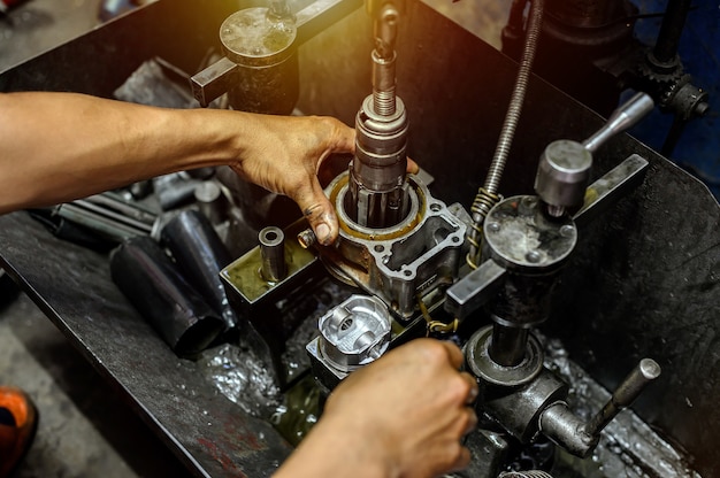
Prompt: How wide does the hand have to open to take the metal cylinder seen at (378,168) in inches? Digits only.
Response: 1.8

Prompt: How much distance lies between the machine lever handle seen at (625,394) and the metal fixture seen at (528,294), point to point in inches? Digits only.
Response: 4.5

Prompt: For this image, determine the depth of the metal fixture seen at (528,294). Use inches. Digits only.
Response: 34.9

